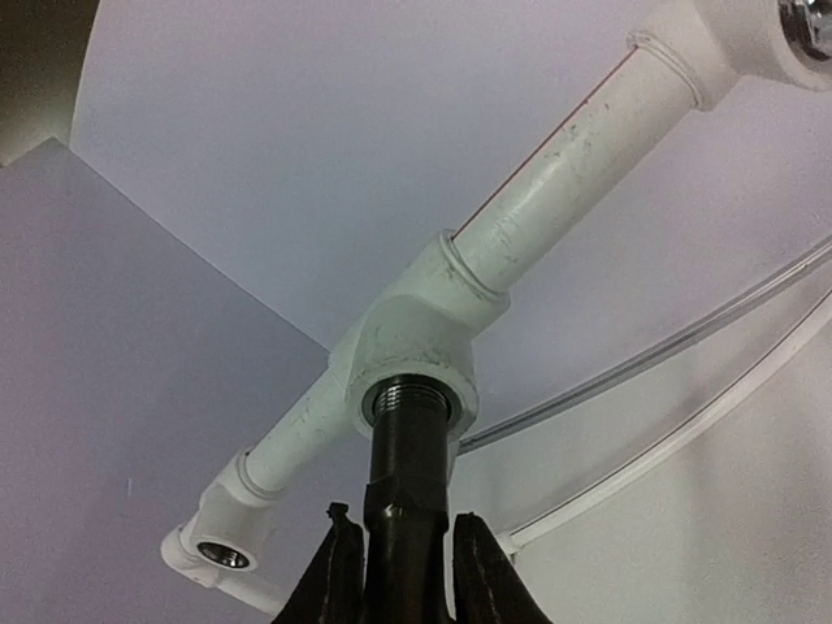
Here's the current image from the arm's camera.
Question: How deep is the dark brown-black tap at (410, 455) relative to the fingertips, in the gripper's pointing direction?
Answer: 1.5 centimetres.

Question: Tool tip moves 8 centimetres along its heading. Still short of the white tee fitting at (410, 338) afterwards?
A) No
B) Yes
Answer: A

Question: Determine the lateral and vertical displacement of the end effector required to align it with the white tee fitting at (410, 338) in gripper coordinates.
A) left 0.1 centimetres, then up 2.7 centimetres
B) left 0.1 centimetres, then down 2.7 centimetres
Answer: A

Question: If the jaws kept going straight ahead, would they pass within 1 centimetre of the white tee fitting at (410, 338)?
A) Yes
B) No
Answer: B

